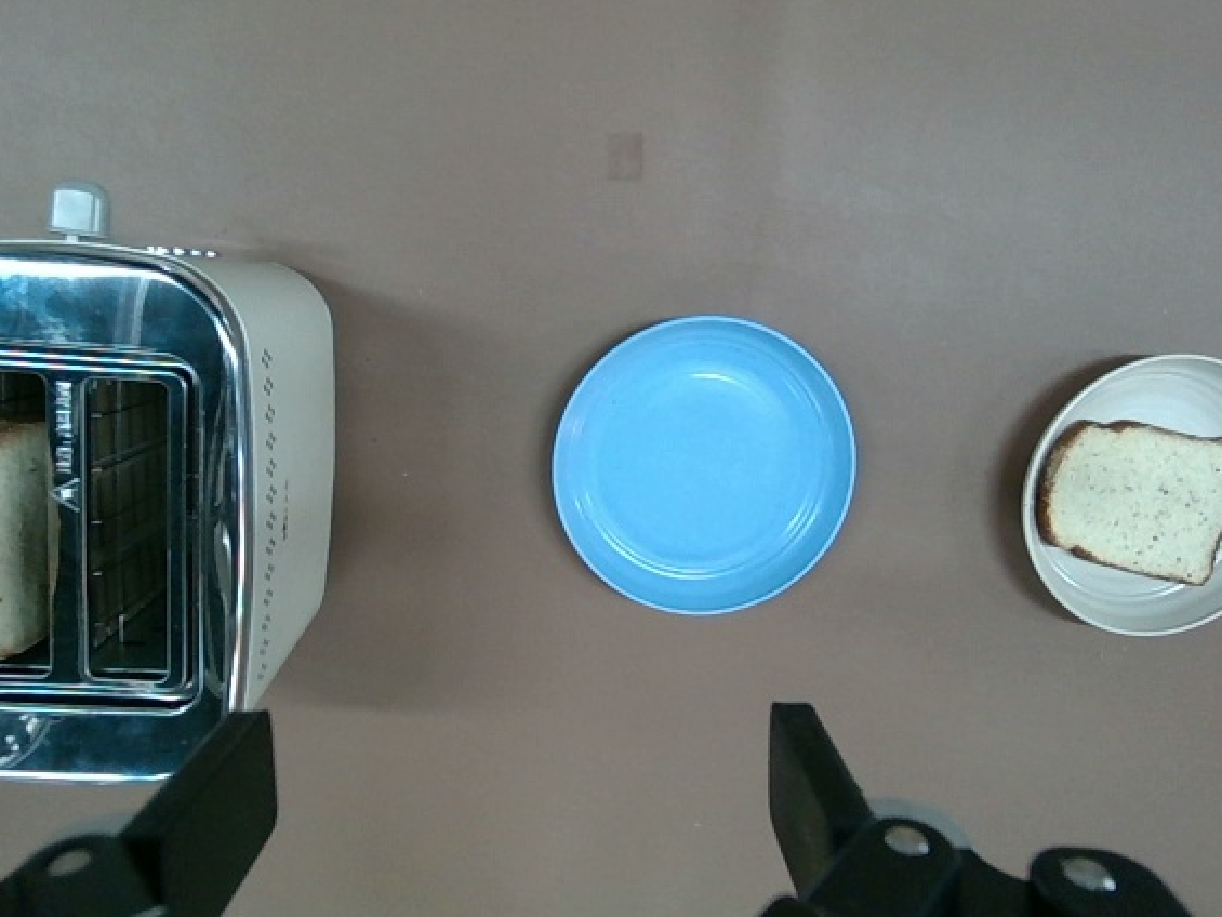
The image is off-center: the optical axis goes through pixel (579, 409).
[request] camera frame is x right, y down, z forward. where is the toaster, in millimetres?
[reply] (-175, -18, 357)
